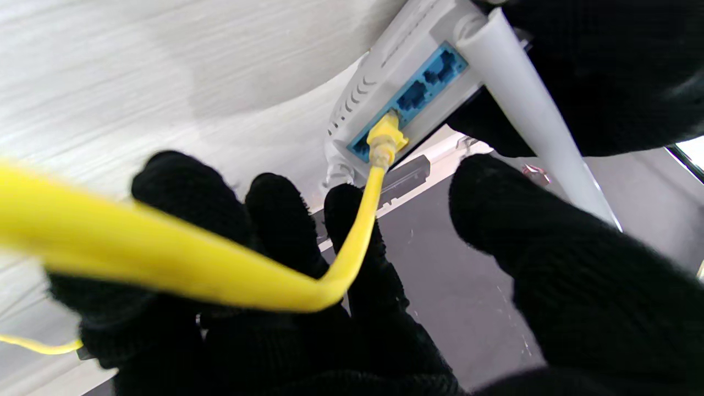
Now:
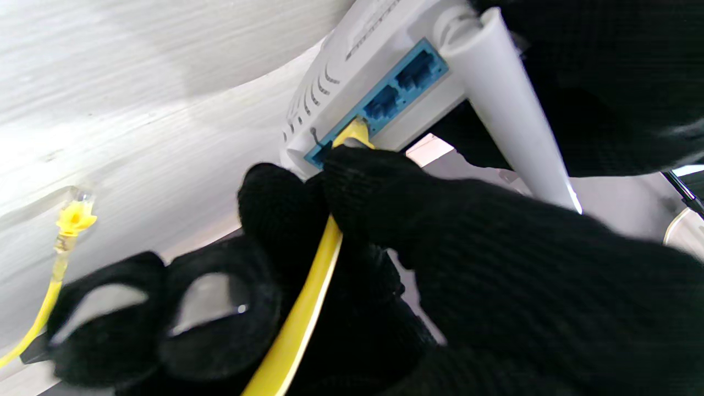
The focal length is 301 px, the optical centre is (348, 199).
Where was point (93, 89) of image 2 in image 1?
[176, 104]
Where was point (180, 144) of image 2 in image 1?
[233, 153]
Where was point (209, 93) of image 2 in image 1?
[262, 107]
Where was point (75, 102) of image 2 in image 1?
[162, 115]
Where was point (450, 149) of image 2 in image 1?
hidden
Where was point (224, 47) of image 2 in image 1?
[279, 67]
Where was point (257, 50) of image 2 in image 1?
[304, 69]
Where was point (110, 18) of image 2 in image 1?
[198, 46]
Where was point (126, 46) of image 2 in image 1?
[206, 68]
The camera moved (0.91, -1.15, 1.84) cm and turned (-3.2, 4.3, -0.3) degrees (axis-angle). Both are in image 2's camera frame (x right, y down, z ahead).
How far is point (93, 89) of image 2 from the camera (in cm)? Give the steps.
In image 1: (176, 104)
Lens distortion: small
Without the rotation = (176, 104) rotated by (3.2, -4.3, 0.3) degrees = (141, 79)
Parallax in x = 141 - 93 = 48 px
Pixels from centre = 141 - 348 = -207 px
Depth = (focal length * move right - pixels from centre * move ahead) / parallax = (301 * 0.91 - (-207) * 1.84) / 48 = (273.91 - (-380.88)) / 48 = 654.79 / 48 = 13.6 cm
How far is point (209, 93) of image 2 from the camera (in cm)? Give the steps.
In image 1: (262, 107)
Lens distortion: small
Without the rotation = (262, 107) rotated by (3.2, -4.3, 0.3) degrees = (236, 85)
Parallax in x = 236 - 209 = 27 px
Pixels from centre = 236 - 348 = -112 px
Depth = (focal length * move right - pixels from centre * move ahead) / parallax = (301 * 0.91 - (-112) * 1.84) / 27 = (273.91 - (-206.08)) / 27 = 479.99 / 27 = 17.8 cm
